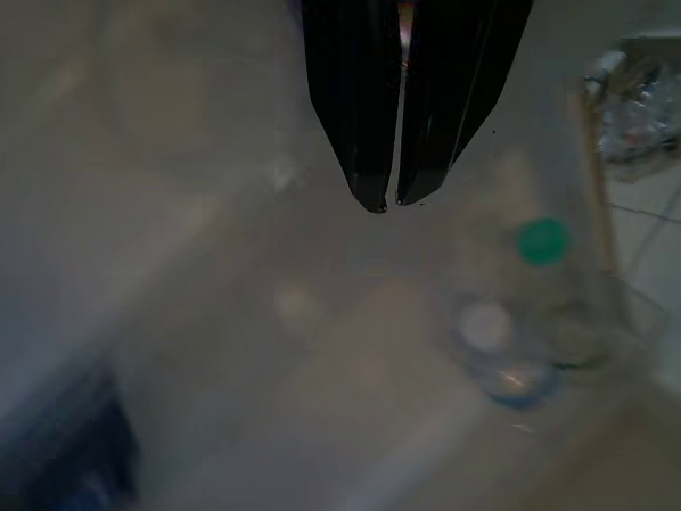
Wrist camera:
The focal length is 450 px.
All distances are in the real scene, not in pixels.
* **the spot at pixel (x=393, y=72)–the spot at pixel (x=427, y=115) distance:** 1cm
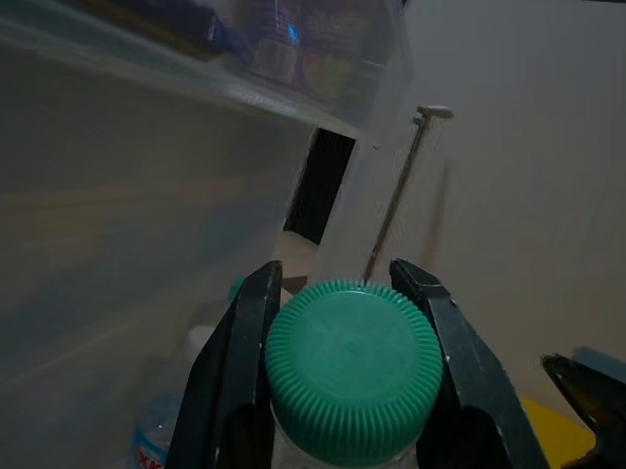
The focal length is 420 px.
* **the spot at pixel (x=203, y=401)–the spot at pixel (x=406, y=432) distance:** 3cm
